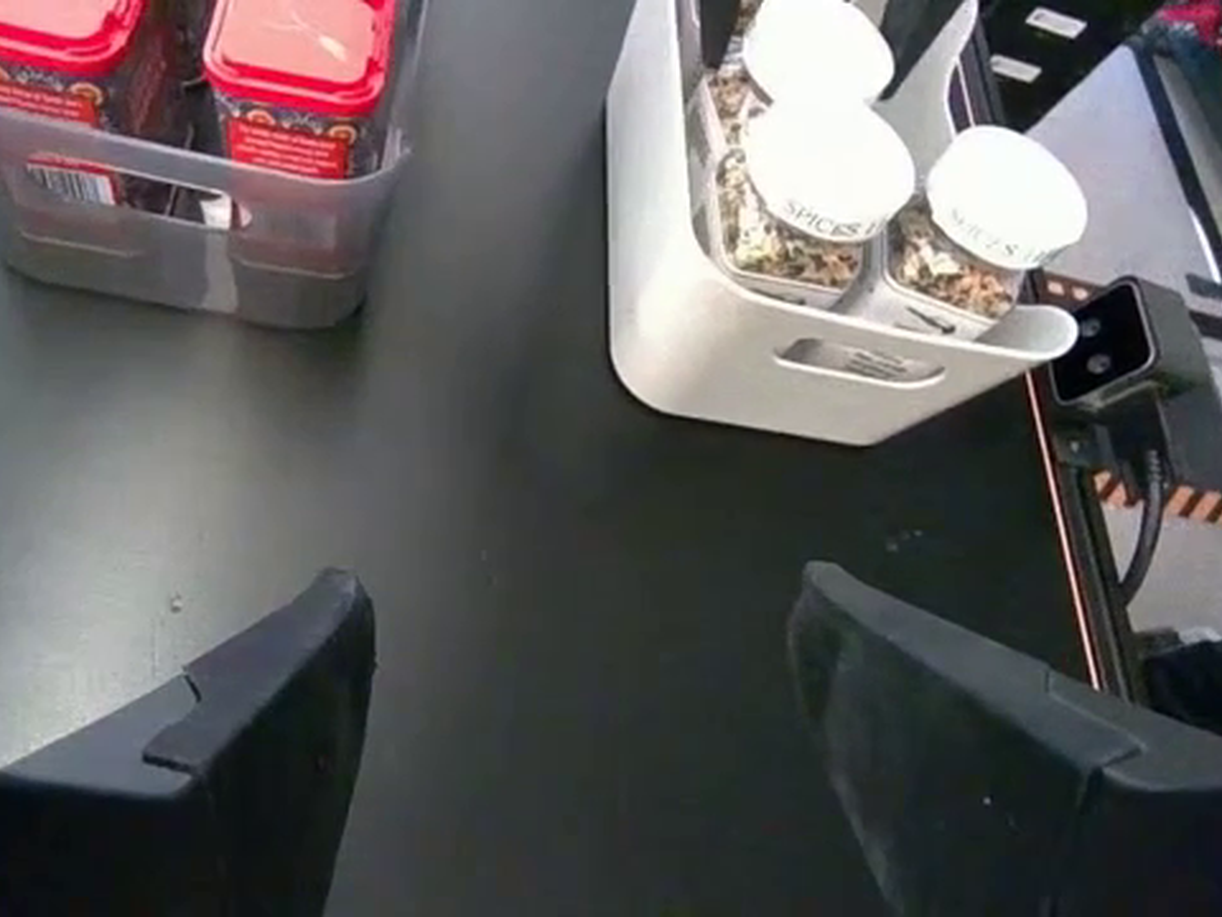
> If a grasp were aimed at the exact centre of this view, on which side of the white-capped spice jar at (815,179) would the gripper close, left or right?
Left.
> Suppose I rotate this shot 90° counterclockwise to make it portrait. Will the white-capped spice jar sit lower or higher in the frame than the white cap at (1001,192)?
Lower.
